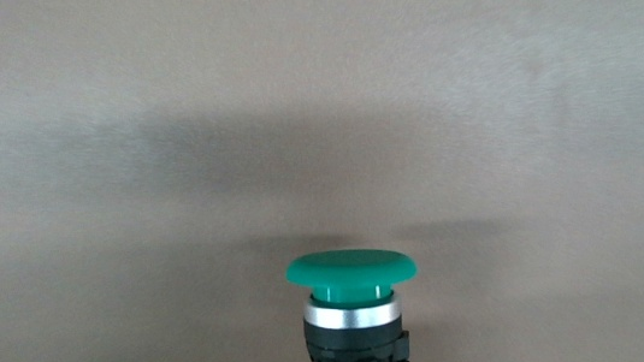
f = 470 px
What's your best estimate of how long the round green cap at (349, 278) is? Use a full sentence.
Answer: The maximum extent of the round green cap at (349, 278) is roughly 3.4 centimetres.
